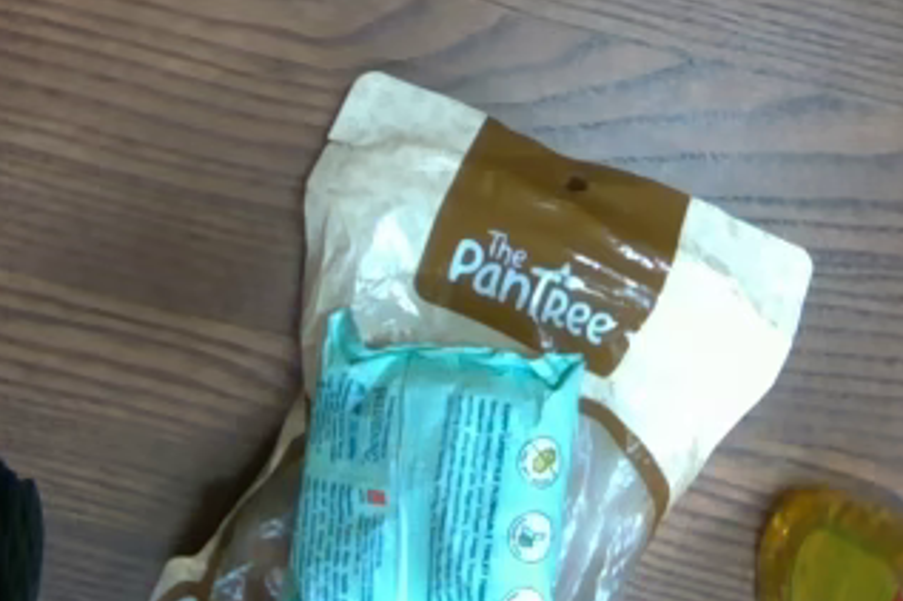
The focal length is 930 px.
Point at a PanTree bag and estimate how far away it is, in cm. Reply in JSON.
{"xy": [548, 286], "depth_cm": 26.8}
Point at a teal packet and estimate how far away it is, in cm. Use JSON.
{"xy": [420, 497], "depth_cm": 24.1}
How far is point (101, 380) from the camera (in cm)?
29.5
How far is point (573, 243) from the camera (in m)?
0.271
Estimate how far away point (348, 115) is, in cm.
29.3
